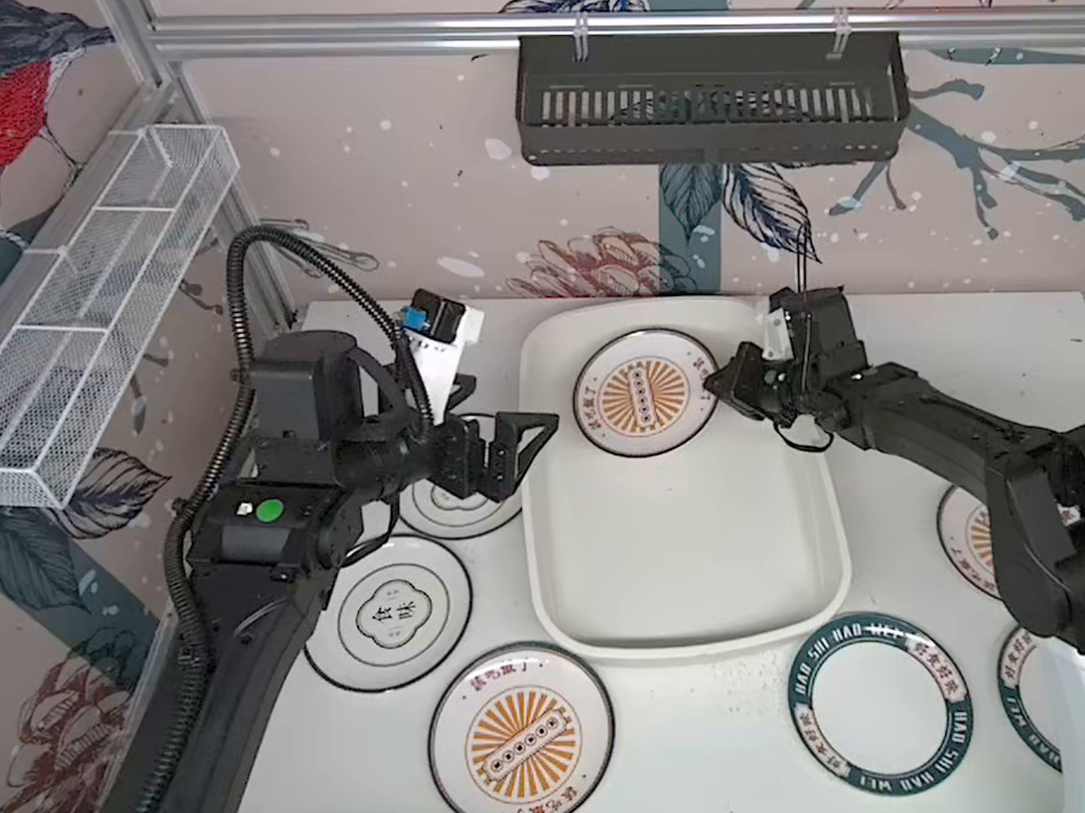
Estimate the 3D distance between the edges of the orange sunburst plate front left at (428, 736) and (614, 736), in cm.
18.2
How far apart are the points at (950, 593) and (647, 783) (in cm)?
38.6
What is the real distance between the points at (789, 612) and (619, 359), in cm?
35.7
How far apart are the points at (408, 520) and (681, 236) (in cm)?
51.8
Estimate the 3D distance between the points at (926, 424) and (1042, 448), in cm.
10.7
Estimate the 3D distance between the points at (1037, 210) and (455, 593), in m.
0.88
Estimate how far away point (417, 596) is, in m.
0.95
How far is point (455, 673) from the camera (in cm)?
88.8
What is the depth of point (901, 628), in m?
0.91
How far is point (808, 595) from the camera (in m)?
0.95
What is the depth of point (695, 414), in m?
1.00
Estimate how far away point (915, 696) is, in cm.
87.6
